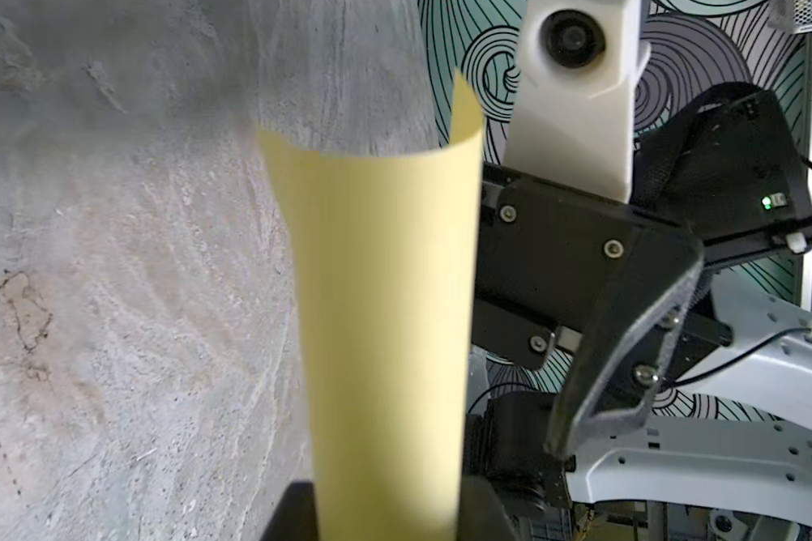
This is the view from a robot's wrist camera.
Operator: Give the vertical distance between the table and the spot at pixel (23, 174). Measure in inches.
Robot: Roughly 0.0 inches.
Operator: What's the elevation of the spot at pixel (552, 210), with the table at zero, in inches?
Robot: Roughly 7.1 inches.
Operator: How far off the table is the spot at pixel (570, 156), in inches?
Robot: Roughly 7.4 inches.
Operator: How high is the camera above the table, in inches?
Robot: Roughly 8.1 inches.
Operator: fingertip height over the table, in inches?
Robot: Roughly 6.5 inches.
